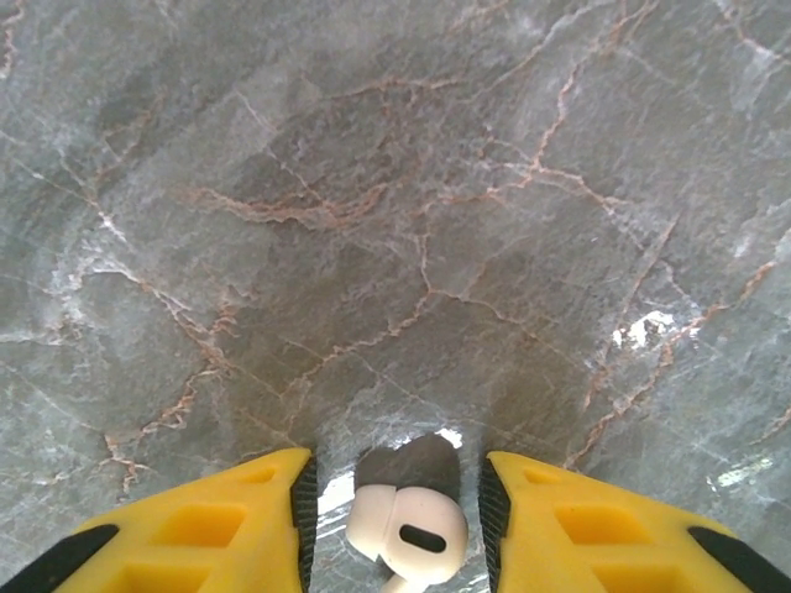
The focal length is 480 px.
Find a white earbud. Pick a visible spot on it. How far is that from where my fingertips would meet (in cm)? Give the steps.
Where the fingertips would meet: pixel (402, 474), depth ≈ 9.3 cm
White earbud: pixel (413, 528), depth ≈ 8.3 cm
Ahead = object depth - fingertip depth = 8.3 - 9.3 = -1.0 cm
Right of the fingertips ≈ 0.2 cm
Down from the fingertips ≈ 0.6 cm
Straight-line distance = √(ahead² + right² + down²) = √((-1.0)² + 0.2² + 0.6²) = 1.2 cm
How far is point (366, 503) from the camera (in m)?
0.089
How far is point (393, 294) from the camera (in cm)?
8.1
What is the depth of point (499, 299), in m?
0.081
